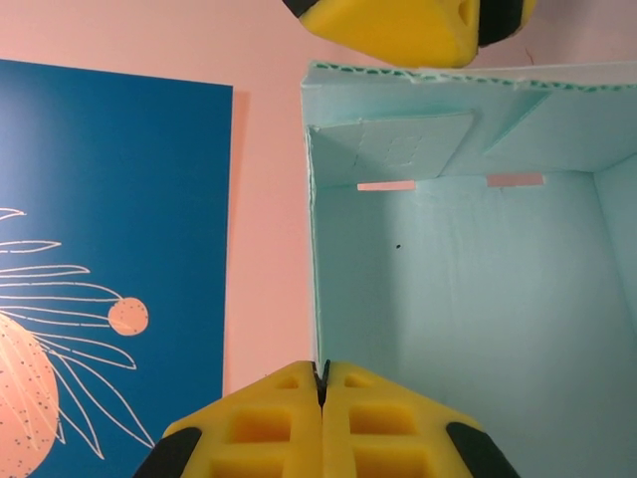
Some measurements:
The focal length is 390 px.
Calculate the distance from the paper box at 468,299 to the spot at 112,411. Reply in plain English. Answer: Taking depth into account, the paper box at 468,299 and the spot at 112,411 are 37.3 centimetres apart.
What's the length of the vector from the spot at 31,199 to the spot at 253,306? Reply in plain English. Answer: A string stretched from the spot at 31,199 to the spot at 253,306 would measure 22.6 centimetres.
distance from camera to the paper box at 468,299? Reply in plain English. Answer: The distance between the lens and the paper box at 468,299 is 12.1 centimetres.
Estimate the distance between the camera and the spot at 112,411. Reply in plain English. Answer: Relative to the camera, the spot at 112,411 sits at a depth of 36.6 centimetres.
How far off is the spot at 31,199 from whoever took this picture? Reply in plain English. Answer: In camera coordinates, the spot at 31,199 has a depth of 35.4 centimetres.
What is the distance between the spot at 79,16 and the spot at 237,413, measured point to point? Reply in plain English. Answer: The straight-line distance between the spot at 79,16 and the spot at 237,413 is 43.1 centimetres.
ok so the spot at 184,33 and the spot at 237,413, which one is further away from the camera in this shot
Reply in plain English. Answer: Comparing how far the spot at 184,33 and the spot at 237,413 are from the camera, the farther is the spot at 184,33.
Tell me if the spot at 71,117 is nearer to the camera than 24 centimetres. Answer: No
